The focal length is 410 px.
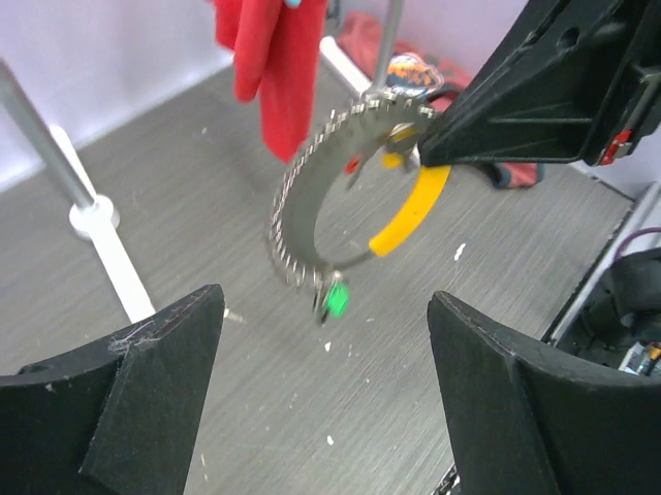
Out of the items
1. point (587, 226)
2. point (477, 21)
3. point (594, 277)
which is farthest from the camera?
point (477, 21)

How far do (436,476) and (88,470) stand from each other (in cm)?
44.6

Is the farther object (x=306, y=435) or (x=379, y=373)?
(x=379, y=373)

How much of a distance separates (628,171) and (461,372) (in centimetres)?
75.3

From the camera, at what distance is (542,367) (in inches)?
2.97

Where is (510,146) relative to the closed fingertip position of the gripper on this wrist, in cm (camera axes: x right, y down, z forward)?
(9.5, -7.0, 5.7)

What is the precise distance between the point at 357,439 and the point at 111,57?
0.653 metres

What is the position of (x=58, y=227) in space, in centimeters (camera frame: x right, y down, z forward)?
(-38.6, -3.1, 56.7)

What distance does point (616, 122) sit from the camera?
0.181 metres

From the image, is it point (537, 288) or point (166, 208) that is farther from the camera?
point (166, 208)

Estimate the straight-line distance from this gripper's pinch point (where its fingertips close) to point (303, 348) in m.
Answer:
0.366

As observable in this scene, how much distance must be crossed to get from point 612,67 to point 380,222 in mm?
433

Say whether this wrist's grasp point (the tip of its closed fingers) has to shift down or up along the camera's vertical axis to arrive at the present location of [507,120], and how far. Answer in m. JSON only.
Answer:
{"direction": "up", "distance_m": 0.078}

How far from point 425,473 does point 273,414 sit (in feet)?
0.585

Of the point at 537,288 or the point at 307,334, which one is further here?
the point at 537,288

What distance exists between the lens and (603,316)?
489mm

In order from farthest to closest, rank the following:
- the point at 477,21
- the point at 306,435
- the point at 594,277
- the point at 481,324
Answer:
the point at 477,21 → the point at 594,277 → the point at 306,435 → the point at 481,324

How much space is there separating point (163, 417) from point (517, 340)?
87 millimetres

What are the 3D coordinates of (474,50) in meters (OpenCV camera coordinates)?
(0.266, -0.369, 0.740)

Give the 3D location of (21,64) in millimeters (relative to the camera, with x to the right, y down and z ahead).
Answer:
(-418, -250, 540)

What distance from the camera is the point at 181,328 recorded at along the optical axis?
107mm

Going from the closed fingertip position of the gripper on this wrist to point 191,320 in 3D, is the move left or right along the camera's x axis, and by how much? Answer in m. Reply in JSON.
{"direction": "left", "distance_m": 0.038}

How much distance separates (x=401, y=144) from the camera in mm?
206

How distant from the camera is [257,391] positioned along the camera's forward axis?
1.542 feet

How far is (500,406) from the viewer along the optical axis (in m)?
0.087

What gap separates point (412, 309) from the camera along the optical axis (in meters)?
0.531

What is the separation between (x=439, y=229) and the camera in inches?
23.50
